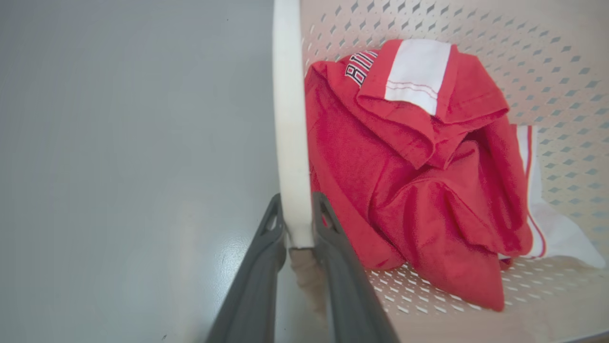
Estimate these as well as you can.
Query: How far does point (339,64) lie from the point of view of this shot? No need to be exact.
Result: 8 in.
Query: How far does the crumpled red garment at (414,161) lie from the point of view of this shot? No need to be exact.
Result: 7 in.
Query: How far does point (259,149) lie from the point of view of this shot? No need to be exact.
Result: 9 in.
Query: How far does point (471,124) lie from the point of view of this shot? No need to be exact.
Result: 7 in.
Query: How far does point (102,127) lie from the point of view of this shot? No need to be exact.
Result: 8 in.
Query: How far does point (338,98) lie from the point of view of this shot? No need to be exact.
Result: 8 in.
